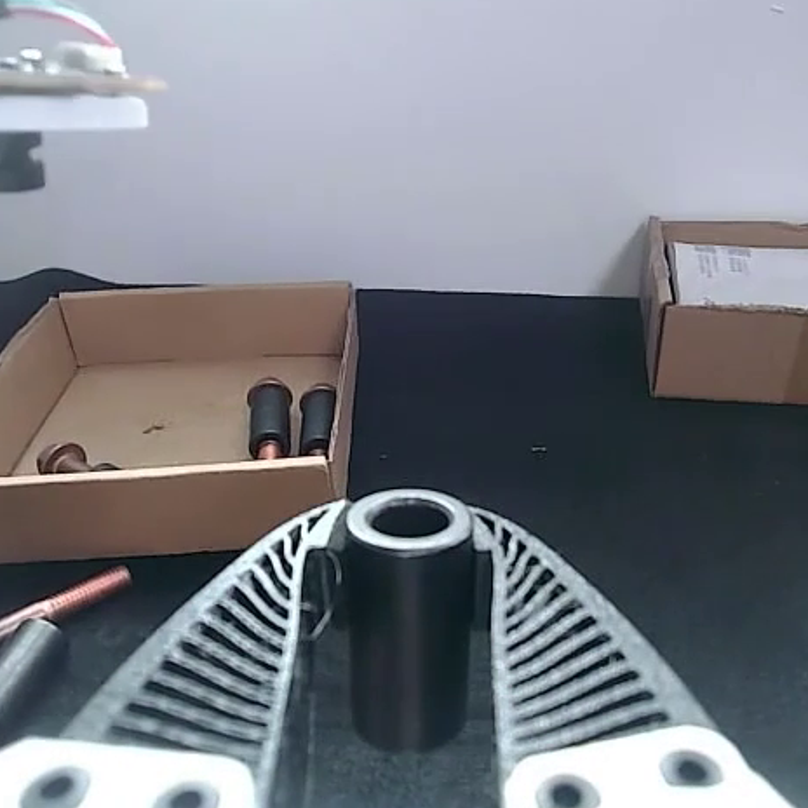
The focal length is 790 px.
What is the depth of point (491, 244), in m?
0.483
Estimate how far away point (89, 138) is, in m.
0.473
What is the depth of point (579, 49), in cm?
41.0
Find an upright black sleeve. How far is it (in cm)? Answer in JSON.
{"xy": [410, 641], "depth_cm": 12.2}
